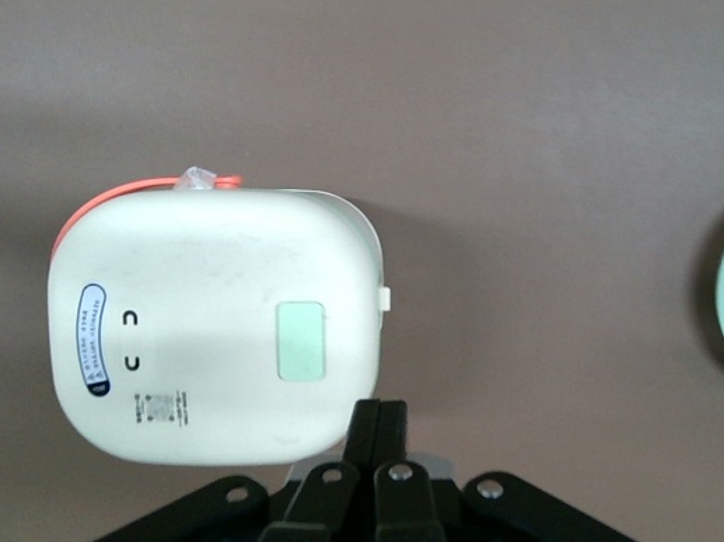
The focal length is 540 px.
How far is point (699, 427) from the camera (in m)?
0.494
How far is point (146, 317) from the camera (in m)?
0.294
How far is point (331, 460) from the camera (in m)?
0.115
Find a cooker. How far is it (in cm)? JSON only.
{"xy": [217, 329], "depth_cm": 29.5}
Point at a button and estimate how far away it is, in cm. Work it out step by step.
Pixel: (301, 342)
Edges: (301, 301), (301, 381)
Size in pixels = 381 - 301 = 80 px
Real size: about 4.5 cm
Depth = focal length * real size / size in pixels = 540 * 4.5 / 80 = 30.4 cm
